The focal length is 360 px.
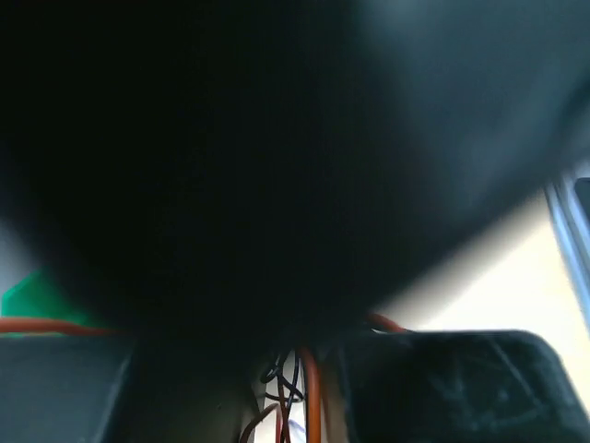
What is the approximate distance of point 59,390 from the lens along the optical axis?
0.04 meters

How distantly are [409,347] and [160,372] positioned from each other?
0.142 feet

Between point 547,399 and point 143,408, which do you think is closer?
point 547,399

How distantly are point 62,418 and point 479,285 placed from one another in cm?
42.3

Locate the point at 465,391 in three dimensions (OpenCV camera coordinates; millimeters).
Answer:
(17, 17, 36)

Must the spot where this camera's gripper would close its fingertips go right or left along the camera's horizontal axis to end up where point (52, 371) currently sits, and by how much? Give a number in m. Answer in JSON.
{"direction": "left", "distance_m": 0.022}

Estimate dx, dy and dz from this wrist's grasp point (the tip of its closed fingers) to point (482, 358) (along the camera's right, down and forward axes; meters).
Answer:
(0.023, -0.004, -0.116)

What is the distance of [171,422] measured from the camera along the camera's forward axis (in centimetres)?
7.0

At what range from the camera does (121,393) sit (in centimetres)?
5.3

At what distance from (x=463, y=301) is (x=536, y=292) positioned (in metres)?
0.08

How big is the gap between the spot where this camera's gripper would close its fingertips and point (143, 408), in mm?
93

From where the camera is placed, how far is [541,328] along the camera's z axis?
35.5cm

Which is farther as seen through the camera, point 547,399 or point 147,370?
point 147,370

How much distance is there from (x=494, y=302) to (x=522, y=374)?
404mm

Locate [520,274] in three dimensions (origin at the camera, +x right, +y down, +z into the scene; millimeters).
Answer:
(247, 53, 397)

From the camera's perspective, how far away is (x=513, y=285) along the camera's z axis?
0.39 metres

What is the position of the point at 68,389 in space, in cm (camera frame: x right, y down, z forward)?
(-2.8, 2.0, 4.4)

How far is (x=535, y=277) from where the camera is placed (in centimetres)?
39.3

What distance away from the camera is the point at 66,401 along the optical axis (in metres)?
0.04

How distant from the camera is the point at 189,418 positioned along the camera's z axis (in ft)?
0.26

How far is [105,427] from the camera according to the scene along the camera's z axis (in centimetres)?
5.2
